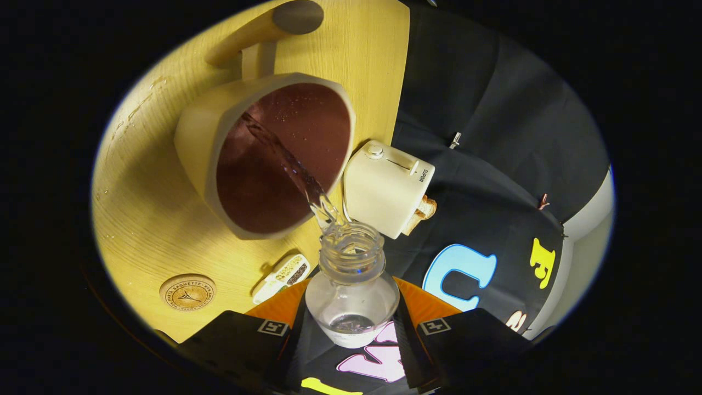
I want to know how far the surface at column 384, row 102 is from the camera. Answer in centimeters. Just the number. 34.8
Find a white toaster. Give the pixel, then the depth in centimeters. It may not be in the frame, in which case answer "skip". column 387, row 186, 31.1 cm
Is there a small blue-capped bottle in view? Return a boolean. false
